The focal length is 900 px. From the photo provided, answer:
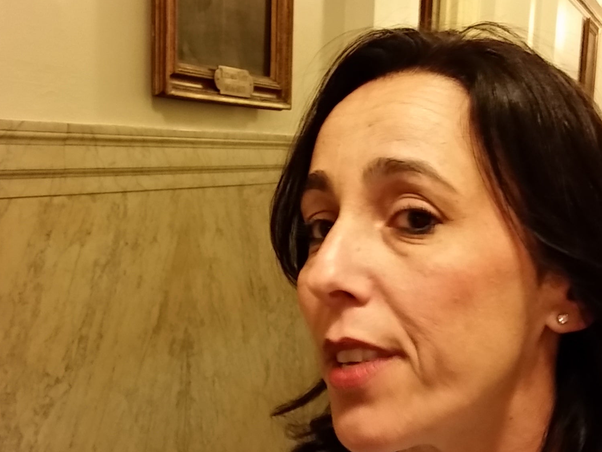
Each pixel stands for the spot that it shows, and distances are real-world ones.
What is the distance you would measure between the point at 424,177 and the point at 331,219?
0.54 feet

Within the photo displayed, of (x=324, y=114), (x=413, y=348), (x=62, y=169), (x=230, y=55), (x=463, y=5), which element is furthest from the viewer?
(x=463, y=5)

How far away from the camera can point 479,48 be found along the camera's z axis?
3.70 feet

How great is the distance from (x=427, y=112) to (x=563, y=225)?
20 cm

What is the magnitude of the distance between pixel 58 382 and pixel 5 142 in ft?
1.86

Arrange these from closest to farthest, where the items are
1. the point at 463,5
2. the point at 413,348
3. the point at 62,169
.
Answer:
the point at 413,348
the point at 62,169
the point at 463,5

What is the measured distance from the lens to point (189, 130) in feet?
8.42

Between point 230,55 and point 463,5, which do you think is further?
point 463,5

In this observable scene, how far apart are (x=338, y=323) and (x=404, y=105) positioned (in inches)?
10.6

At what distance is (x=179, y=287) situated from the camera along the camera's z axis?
255cm

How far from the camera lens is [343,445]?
1.15 meters

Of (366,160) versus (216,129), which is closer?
(366,160)

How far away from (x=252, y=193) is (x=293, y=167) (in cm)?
167

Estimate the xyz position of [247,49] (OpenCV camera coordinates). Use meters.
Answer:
(-0.17, -0.55, 2.86)

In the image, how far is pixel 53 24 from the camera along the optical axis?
2049 mm

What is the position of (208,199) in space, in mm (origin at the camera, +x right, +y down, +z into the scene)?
(-275, -76, 2694)

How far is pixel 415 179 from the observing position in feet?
3.33

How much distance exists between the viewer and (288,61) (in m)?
3.08

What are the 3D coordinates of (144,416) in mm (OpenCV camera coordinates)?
(-420, 511, 2410)

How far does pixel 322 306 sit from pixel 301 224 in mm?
340

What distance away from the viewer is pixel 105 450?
7.37 ft

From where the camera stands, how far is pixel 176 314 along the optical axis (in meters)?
2.53

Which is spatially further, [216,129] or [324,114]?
[216,129]
